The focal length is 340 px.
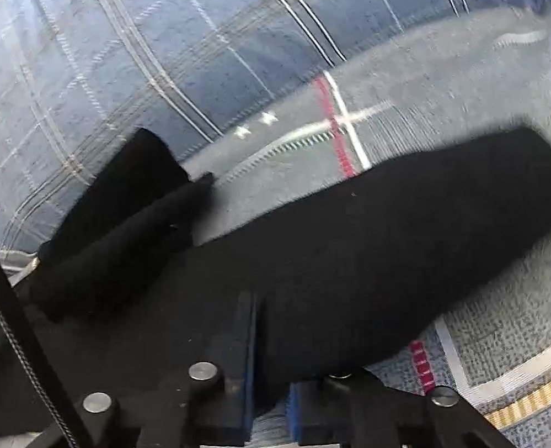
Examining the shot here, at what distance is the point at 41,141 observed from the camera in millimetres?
354

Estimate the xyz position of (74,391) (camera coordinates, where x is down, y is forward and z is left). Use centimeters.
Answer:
(10.4, 16.5, 12.2)

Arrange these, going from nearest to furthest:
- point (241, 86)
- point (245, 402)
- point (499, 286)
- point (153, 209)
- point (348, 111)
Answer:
point (245, 402), point (499, 286), point (153, 209), point (348, 111), point (241, 86)

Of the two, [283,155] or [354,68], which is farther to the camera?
[354,68]

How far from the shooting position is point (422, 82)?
0.220 m

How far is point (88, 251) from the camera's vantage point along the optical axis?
180 mm

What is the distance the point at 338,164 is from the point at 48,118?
0.363 m

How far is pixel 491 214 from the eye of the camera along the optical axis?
0.106m

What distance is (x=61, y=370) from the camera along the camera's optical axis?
183mm

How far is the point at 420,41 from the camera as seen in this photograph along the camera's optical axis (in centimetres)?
26.1

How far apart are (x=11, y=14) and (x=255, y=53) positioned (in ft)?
1.157

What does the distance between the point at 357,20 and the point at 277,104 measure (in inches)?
4.74

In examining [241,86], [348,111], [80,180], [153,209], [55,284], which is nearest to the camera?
[55,284]

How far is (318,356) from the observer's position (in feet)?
0.303

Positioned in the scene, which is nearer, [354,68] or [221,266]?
[221,266]

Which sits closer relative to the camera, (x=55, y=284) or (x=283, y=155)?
(x=55, y=284)

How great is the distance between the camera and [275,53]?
1.013ft

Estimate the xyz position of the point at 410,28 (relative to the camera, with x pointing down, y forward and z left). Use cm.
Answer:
(-19.5, 28.3, -13.9)

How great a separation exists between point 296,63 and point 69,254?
268mm

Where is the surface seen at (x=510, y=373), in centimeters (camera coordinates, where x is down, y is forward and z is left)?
(4.8, 8.2, -7.5)

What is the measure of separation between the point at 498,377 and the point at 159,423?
98 mm

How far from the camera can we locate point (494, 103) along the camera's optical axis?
162 millimetres

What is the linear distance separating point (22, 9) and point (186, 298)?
0.442 m
